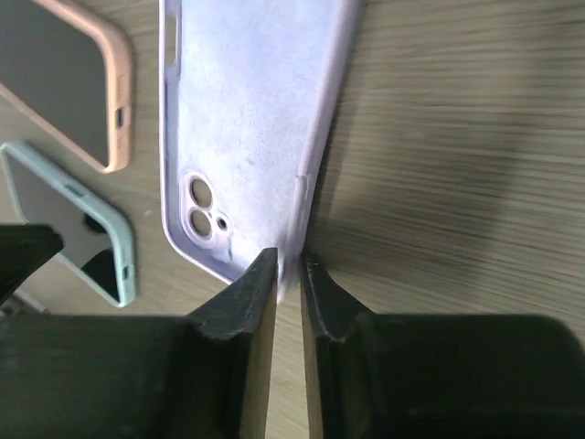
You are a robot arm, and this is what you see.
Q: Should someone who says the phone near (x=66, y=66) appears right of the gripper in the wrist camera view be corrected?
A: yes
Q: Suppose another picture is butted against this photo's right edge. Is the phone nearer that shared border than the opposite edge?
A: no
